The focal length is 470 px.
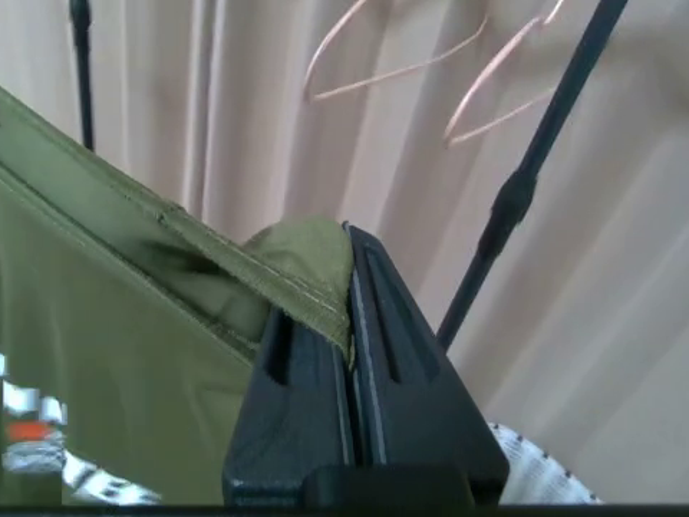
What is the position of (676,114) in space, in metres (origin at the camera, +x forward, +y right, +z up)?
(0.580, 0.384, 0.168)

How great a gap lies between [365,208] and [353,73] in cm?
22.5

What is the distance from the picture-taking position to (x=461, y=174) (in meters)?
0.710

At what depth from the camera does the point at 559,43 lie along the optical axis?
23.00 inches

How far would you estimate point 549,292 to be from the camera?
74.2 cm

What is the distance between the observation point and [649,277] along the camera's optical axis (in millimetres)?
685

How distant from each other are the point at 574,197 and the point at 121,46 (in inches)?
29.56

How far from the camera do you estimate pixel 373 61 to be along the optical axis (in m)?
0.665

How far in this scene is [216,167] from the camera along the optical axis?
83.6cm

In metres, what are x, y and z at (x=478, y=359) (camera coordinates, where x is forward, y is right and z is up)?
(0.862, 0.237, -0.182)

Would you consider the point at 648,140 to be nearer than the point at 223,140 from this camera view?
Yes

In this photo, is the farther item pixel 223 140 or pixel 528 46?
pixel 223 140

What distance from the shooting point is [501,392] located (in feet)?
2.884

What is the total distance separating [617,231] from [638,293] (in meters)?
0.103

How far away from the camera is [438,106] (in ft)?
2.232

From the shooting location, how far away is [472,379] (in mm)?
893

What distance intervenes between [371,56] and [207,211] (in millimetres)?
432

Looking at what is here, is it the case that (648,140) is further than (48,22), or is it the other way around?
(48,22)

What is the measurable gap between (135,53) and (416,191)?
52.7 centimetres

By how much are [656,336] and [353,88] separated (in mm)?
570

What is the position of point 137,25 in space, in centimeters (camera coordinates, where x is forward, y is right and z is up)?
(73.5, -33.8, 38.1)
